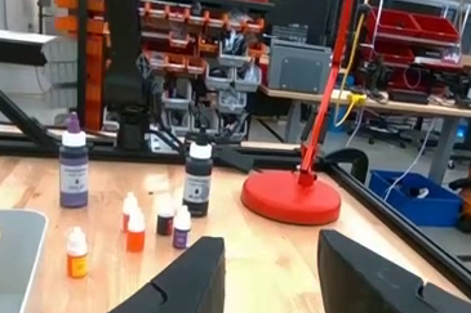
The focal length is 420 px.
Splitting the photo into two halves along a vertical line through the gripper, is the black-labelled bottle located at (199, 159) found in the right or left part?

Left

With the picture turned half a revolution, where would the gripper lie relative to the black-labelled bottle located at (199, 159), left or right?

Left

